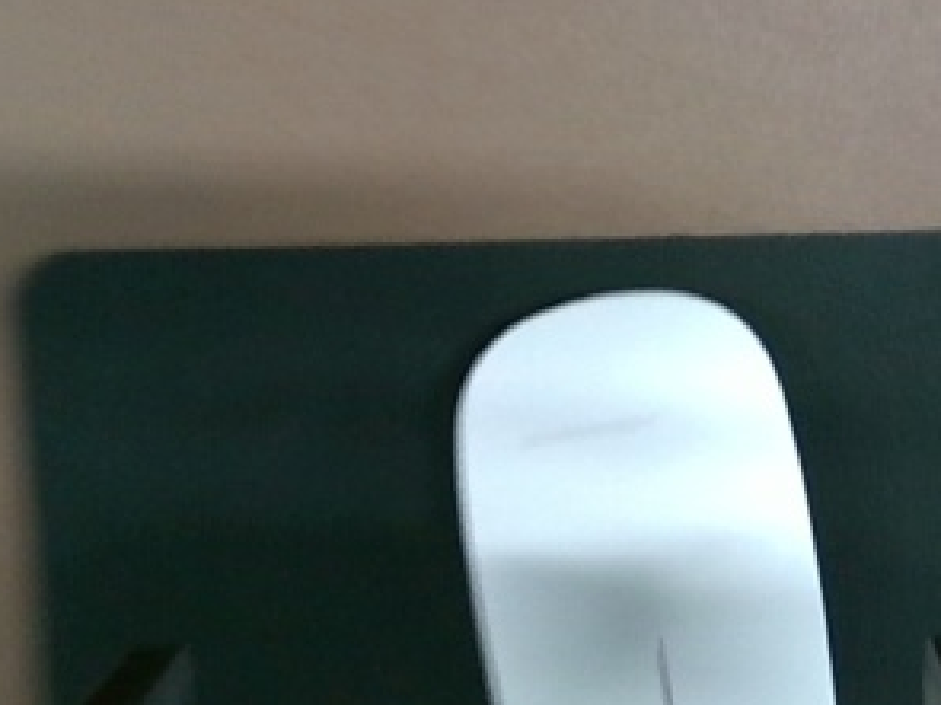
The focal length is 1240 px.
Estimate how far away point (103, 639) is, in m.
0.225
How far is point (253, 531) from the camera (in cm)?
22.5
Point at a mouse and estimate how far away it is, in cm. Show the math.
Pixel: (629, 480)
Endpoints: (476, 629), (819, 571)
Size in pixels = √((819 - 476)² + (629 - 571)²) = 348 px
Actual size ≈ 6.0 cm
Distance from the camera = focal length × actual size / size in pixels = 1240 × 6.0 / 348 = 21.4 cm
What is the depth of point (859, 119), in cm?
22.3
